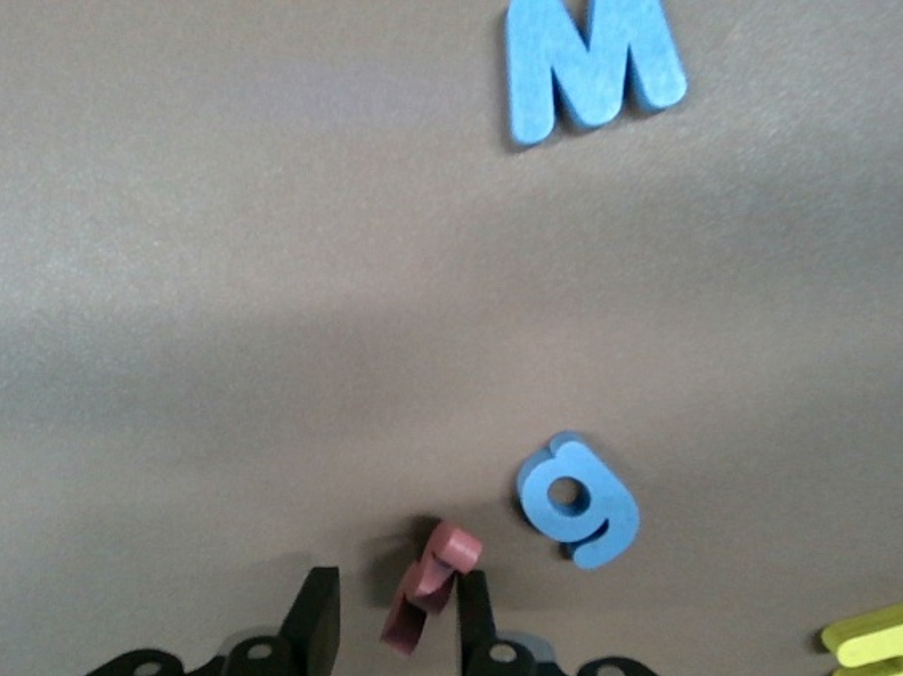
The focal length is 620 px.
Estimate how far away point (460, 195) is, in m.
0.147
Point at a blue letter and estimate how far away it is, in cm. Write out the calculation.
Location: (629, 31)
Opposite edges: (509, 72), (683, 72)
Span in the image = 683 - 509 = 174 px
Real span ~ 3.7 cm
Distance = focal length * real span / span in the image = 620 * 3.7 / 174 = 13.2 cm
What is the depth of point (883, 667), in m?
0.168
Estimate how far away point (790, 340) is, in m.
0.152
